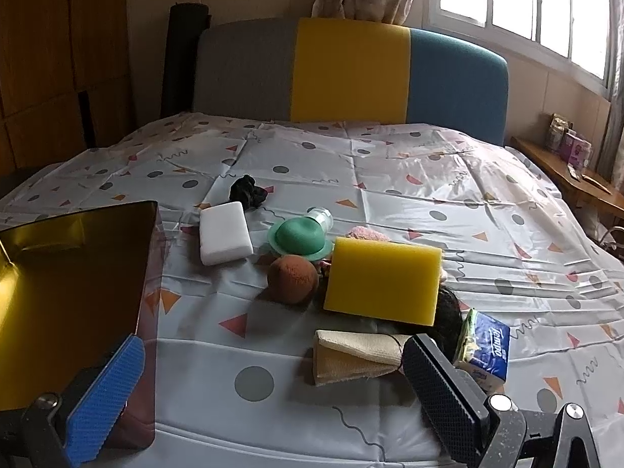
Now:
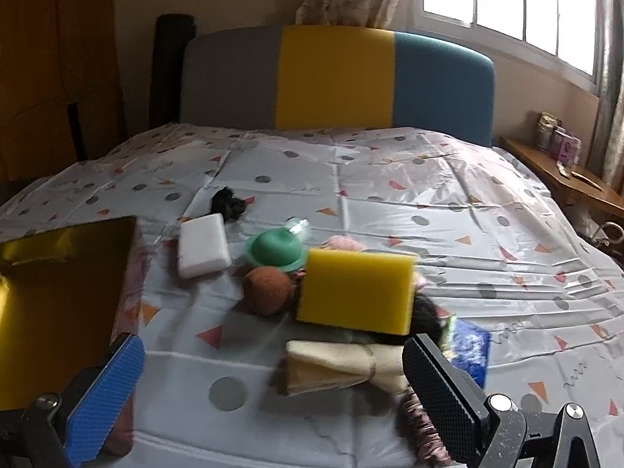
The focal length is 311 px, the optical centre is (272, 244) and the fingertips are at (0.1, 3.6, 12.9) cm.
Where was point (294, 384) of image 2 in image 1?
[322, 373]
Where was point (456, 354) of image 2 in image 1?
[478, 347]
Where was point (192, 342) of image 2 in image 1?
[216, 330]
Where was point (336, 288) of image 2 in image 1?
[364, 277]
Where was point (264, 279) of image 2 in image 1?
[290, 268]
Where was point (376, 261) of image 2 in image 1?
[404, 252]
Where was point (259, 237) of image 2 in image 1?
[282, 225]
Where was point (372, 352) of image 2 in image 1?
[400, 342]
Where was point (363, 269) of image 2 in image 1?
[390, 260]
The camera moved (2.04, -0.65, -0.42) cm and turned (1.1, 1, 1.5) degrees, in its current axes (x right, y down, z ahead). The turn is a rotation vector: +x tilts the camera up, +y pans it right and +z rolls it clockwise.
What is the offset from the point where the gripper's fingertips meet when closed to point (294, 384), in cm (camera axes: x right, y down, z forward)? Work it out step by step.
In image 1: (322, 373)
Lens distortion: too large to triangulate
Depth by eye ≈ 22.9 cm
Right of the camera ≈ 1.7 cm
Down from the camera ≈ 11.1 cm
From the fingertips = (right, down, depth) − fingertips = (1.7, 11.1, 22.9) − (0.1, 3.6, 12.9) = (1.6, 7.5, 10.0) cm
If I closed now, would that point be between the fingertips? no
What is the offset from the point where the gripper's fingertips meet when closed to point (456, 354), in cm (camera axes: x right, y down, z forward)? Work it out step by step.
In image 1: (478, 347)
Lens distortion: too large to triangulate
Depth by eye ≈ 22.5 cm
Right of the camera ≈ 16.1 cm
Down from the camera ≈ 9.7 cm
From the fingertips = (right, down, depth) − fingertips = (16.1, 9.7, 22.5) − (0.1, 3.6, 12.9) = (16.0, 6.1, 9.6) cm
If I closed now, would that point be between the fingertips? no
